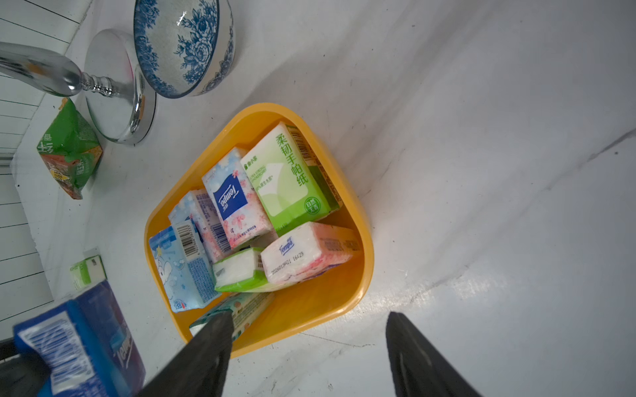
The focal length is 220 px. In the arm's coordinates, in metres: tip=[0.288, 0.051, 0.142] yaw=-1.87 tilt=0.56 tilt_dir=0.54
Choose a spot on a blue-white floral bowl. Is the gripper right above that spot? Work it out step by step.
Blue-white floral bowl: pixel (184, 30)
Where the gripper would land: (368, 243)
Error right in the image: about -0.205 m
Error up in the image: about 0.209 m
Image right, in the arm's axes = (cos(yaw), sin(yaw)) = (cos(-1.87), sin(-1.87)) = (-0.295, -0.956)
Image up, in the arm's axes = (-sin(yaw), cos(yaw)) = (0.956, -0.295)
Move = error right * image right + error up * image up = -0.205 * (-0.295, -0.956) + 0.209 * (0.956, -0.295) = (0.260, 0.134) m
New position = tip + move = (0.288, 0.051) + (0.260, 0.134) = (0.548, 0.185) m
Distance to move = sqrt(0.260^2 + 0.134^2) = 0.292 m
Lined up (within 0.02 m)? 0.292 >= 0.02, so no
